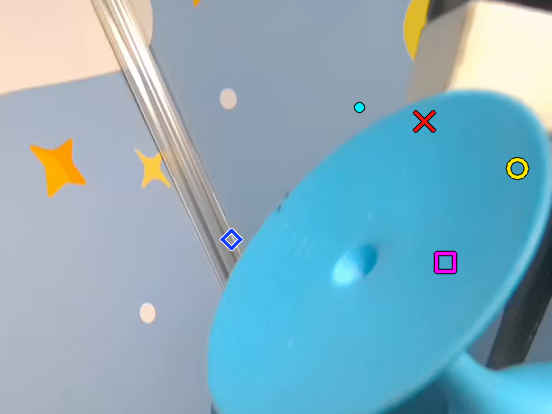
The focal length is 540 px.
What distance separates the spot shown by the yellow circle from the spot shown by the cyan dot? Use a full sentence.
The distance from the spot shown by the yellow circle to the spot shown by the cyan dot is 571 mm.

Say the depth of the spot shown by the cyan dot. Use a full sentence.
Seen from the camera, the spot shown by the cyan dot lies at a depth of 645 mm.

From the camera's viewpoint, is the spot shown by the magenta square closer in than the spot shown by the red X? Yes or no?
yes

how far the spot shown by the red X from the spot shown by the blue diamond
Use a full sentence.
A straight line from the spot shown by the red X to the spot shown by the blue diamond would be 678 mm long.

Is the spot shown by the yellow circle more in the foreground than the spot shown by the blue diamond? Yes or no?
yes

